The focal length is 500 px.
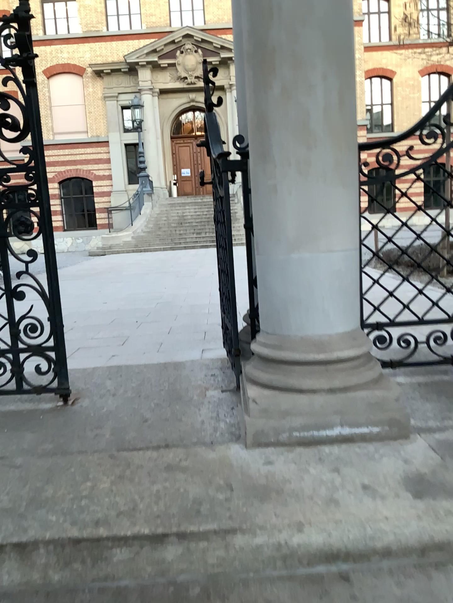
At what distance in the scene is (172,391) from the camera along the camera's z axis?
7.89ft

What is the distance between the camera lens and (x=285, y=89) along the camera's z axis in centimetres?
168

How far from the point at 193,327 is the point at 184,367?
1.06 metres

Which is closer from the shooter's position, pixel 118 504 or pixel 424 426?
pixel 118 504

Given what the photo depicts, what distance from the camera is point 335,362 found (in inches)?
69.6

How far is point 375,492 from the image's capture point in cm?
140

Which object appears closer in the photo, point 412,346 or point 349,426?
point 349,426

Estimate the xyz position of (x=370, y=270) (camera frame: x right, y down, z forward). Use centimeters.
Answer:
(67, -11, 231)

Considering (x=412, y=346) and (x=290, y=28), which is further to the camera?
(x=412, y=346)

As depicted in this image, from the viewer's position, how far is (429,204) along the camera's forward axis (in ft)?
7.40

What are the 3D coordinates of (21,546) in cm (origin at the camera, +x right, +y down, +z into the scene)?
(-52, 65, 129)

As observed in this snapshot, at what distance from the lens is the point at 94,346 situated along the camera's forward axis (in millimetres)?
3611

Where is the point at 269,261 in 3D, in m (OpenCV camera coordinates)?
(0.16, -0.12, 1.80)

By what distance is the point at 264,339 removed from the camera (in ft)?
6.16

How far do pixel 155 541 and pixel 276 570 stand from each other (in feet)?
1.03

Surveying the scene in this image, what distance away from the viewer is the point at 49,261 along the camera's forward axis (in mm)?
2250

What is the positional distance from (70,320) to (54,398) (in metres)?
2.18

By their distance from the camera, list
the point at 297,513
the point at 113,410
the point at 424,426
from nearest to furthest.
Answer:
the point at 297,513 → the point at 424,426 → the point at 113,410

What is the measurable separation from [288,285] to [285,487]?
2.18 ft

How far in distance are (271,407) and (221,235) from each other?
2.85 ft

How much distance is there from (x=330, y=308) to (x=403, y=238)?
0.76 meters

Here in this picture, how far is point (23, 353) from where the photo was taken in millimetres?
2348

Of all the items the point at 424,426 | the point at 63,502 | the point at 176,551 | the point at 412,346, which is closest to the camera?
the point at 176,551
